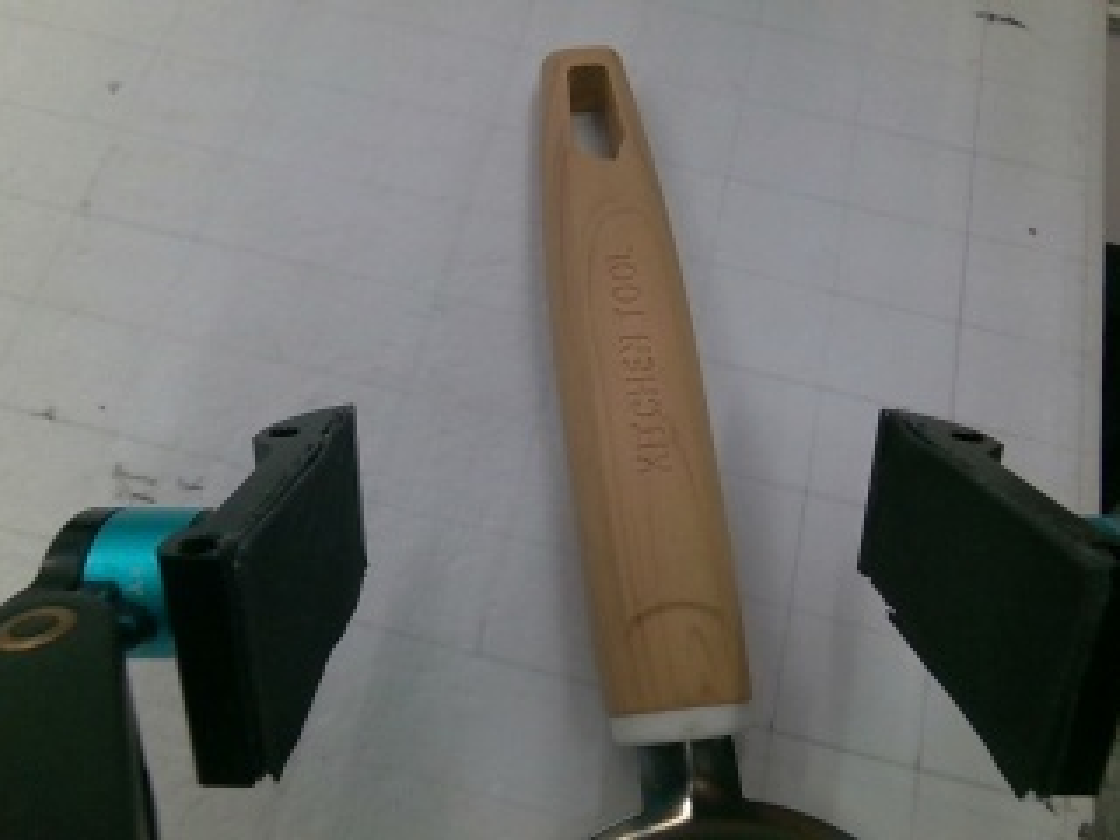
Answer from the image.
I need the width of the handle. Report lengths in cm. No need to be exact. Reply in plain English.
The estimated width of the handle is 2 cm.
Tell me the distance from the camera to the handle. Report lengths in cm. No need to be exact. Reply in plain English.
From the lens, the handle is about 11 cm away.
